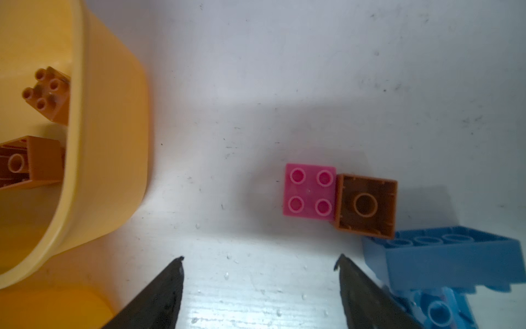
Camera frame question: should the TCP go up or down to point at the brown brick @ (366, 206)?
Up.
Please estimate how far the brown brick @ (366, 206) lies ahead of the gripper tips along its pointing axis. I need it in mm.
30 mm.
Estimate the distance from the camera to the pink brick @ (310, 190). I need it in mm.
118 mm.
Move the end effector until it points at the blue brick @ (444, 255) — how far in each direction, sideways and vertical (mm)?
Right 96 mm; up 4 mm.
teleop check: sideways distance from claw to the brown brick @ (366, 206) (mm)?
Right 65 mm.
